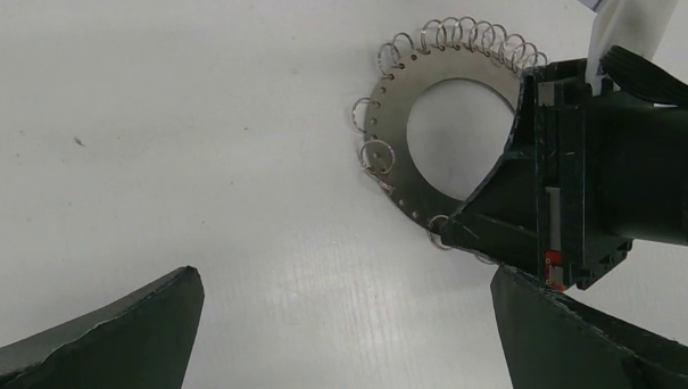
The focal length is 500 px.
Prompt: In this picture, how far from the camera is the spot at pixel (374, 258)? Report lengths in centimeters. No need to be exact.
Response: The spot at pixel (374, 258) is at a depth of 28 centimeters.

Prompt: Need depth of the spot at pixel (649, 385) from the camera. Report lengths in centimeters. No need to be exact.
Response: In camera coordinates, the spot at pixel (649, 385) has a depth of 7 centimeters.

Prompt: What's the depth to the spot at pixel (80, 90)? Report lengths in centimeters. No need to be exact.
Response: From where the picture was taken, the spot at pixel (80, 90) is about 27 centimeters away.

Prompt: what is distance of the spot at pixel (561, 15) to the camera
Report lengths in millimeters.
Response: The depth of the spot at pixel (561, 15) is 353 millimeters.

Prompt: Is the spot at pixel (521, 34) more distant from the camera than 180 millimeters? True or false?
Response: true

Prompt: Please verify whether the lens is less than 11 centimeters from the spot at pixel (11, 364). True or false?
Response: true

